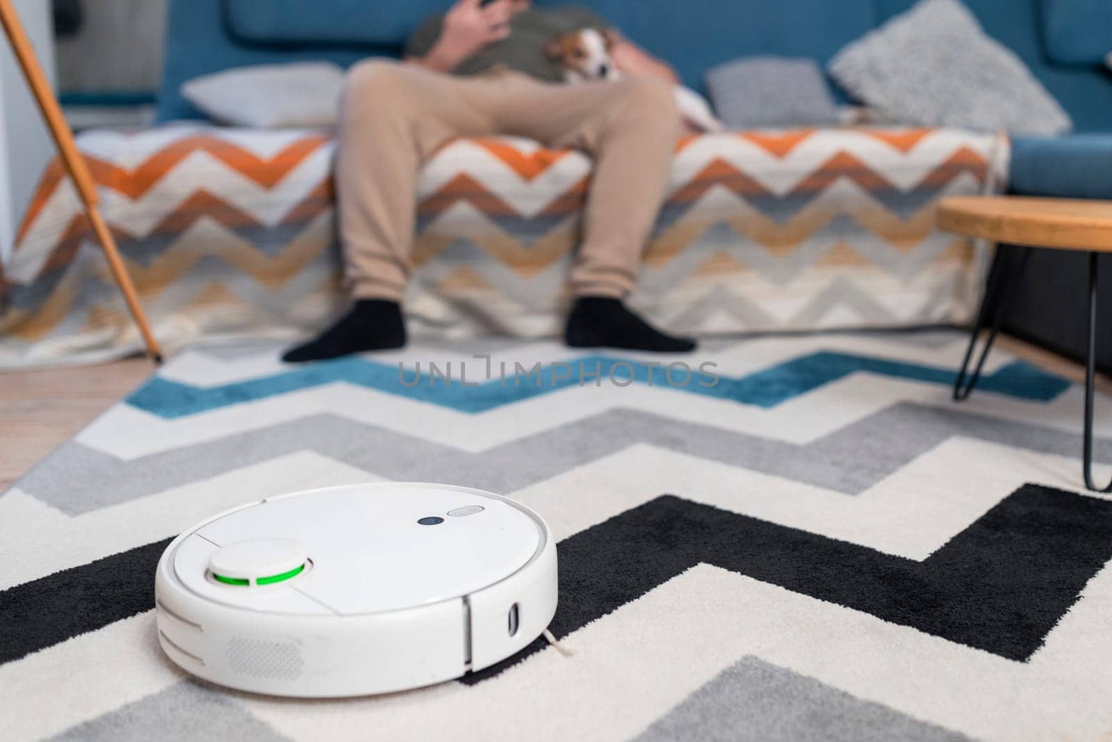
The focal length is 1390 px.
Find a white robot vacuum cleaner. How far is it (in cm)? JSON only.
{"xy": [355, 590], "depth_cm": 139.6}
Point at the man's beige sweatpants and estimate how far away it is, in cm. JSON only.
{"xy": [497, 107], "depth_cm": 254.8}
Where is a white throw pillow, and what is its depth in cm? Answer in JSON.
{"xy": [270, 94], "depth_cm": 268.4}
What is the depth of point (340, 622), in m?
1.363
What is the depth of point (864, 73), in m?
3.056
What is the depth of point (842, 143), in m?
2.554
